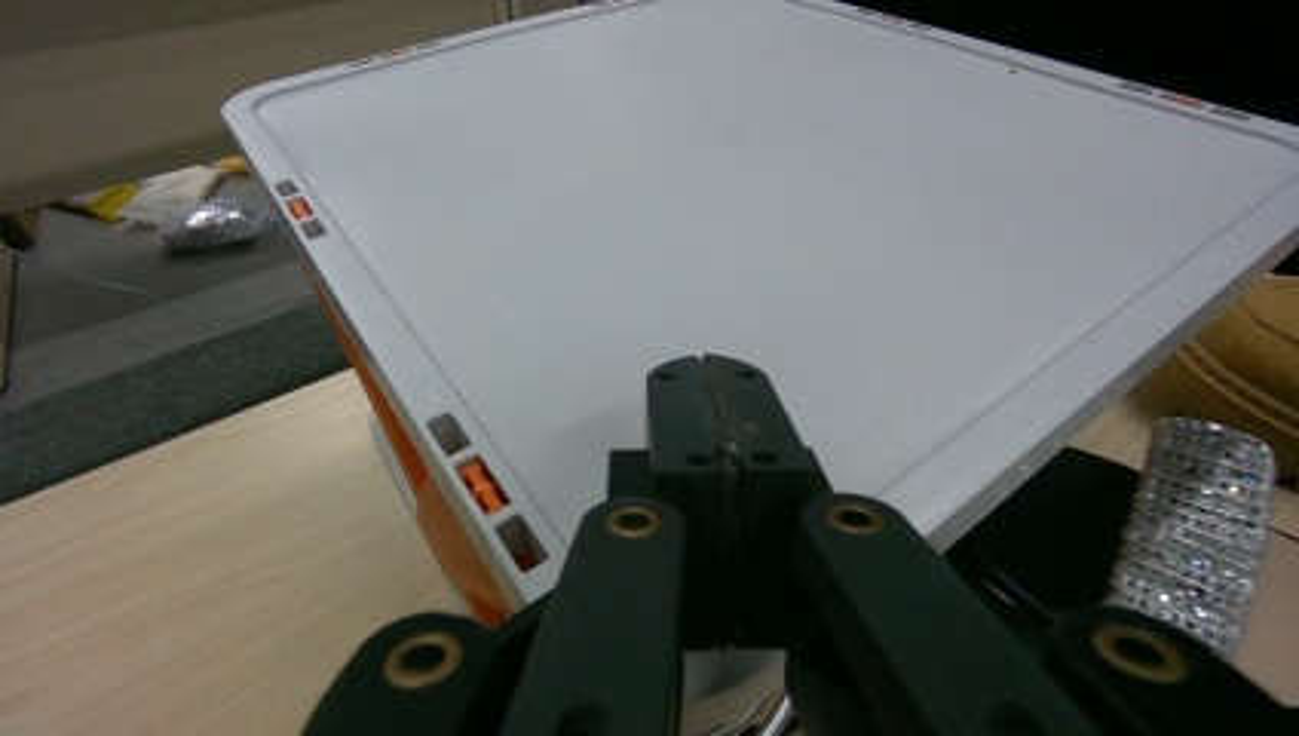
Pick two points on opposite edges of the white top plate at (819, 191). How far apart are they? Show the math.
Physical size ≈ 21.2 cm
Edge pixels: (324, 276), (1261, 269)
Size in the image = sqrt((1261 - 324)^2 + (276 - 269)^2) = 937 px
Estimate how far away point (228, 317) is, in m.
1.339
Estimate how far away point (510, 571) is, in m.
0.083
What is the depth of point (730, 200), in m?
0.173
